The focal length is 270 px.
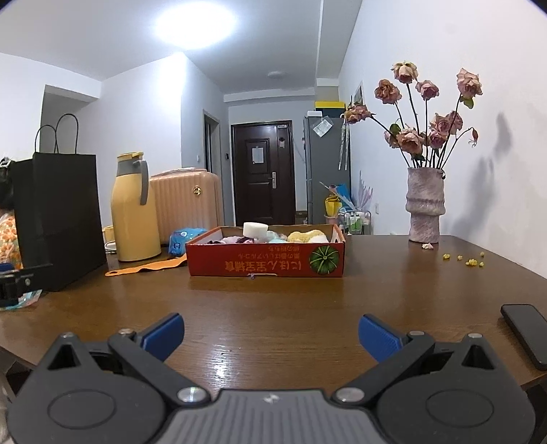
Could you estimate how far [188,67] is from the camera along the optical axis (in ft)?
9.90

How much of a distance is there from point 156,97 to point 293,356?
3.45 meters

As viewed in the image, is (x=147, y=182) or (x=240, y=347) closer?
(x=240, y=347)

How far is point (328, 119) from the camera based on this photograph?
3.17m

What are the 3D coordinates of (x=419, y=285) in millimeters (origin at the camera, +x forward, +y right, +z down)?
(435, 270, 111)

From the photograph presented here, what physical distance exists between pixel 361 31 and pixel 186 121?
225.2 centimetres

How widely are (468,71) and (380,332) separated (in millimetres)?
1001

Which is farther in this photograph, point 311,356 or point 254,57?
point 254,57

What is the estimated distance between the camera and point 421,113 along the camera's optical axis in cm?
110.6

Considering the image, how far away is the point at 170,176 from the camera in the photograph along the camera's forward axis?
82.0cm

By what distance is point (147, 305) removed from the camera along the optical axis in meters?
0.41

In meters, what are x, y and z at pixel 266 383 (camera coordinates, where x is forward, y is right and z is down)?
(0.224, -0.007, 0.153)

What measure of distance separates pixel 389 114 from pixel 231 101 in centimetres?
384.2

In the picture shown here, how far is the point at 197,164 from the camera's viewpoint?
3.49 meters

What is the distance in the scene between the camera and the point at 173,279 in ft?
1.76

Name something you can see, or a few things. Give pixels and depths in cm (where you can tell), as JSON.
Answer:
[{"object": "dark wooden worktop", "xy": [272, 310], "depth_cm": 38.3}, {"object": "phone", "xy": [532, 335]}]

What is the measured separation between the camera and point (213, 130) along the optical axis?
426.7cm
